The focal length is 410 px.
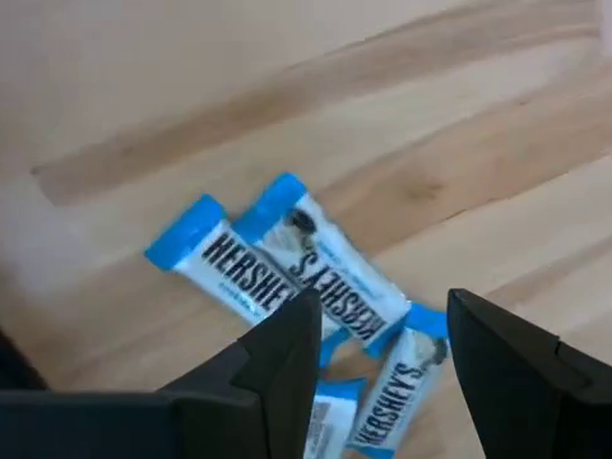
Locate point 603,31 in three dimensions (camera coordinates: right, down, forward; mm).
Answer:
(128, -86, 165)

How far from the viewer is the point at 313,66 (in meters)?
0.158

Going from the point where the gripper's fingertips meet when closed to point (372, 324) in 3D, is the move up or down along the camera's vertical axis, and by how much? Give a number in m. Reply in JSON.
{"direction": "down", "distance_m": 0.023}

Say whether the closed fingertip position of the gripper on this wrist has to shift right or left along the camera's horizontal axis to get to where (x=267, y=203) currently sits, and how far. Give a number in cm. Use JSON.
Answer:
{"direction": "left", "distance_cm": 3.6}

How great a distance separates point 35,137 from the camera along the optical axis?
156mm

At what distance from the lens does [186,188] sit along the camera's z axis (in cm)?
16.8

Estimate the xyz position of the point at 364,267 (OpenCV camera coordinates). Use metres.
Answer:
(0.026, 0.017, 0.180)

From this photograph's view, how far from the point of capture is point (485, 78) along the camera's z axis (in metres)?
0.166

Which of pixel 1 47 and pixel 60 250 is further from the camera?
pixel 60 250

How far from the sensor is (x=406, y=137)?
171 mm

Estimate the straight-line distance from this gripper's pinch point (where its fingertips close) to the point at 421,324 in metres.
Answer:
0.089

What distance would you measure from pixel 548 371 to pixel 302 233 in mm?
118

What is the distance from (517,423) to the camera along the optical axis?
0.220ft

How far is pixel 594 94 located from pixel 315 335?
173 mm

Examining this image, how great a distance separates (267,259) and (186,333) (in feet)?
0.165

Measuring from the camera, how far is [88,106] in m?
0.155

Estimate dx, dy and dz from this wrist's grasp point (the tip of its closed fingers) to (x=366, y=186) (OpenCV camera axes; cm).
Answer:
(0.5, -3.8, 6.8)

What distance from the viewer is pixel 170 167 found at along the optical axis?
0.165 metres

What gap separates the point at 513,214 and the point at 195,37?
0.155 metres

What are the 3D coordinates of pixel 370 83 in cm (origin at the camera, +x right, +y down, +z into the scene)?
(2.6, -5.8, 16.2)

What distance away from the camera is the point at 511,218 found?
7.39 inches

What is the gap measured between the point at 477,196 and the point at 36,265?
0.186 metres
